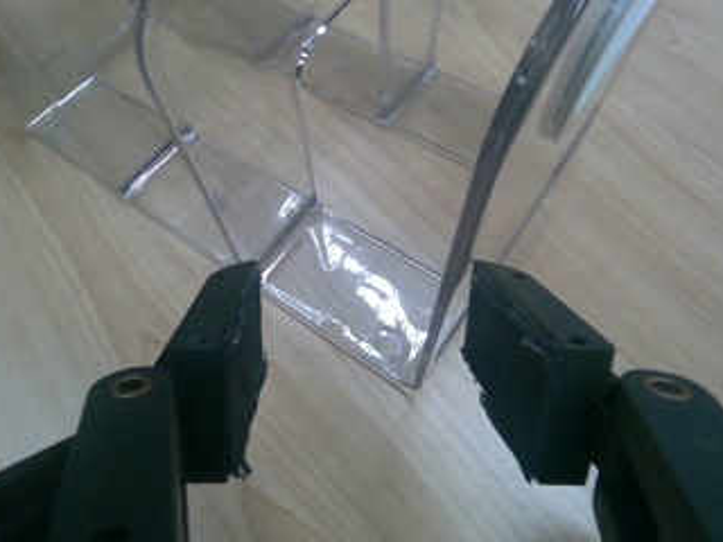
Estimate how far from the lens pixel (242,80) is. (Unit: metres)
=> 0.253 metres.
Looking at this photo, what's the depth of pixel (450,95)? (Unit: metres)
=> 0.243 metres.
In this image, which is closer: pixel (41,107) or pixel (394,344)?
=> Pixel (394,344).
If you measured straight from pixel (394,344) to pixel (116,39) with a ruler, what would you get? (Unit: metres)
=> 0.240 metres.
Estimate the real-world distance between pixel (450,95) and pixel (59,398). (Unit: metres)
=> 0.218 metres.
Which is nearer in depth, pixel (703,32) or pixel (59,398)?
=> Pixel (59,398).
how far away is pixel (116,39) from the camera in this shot
(Unit: metres)
=> 0.273 metres.
How far does pixel (703,32) sit from pixel (41,107)? (Unit: metres)
=> 0.343 metres.
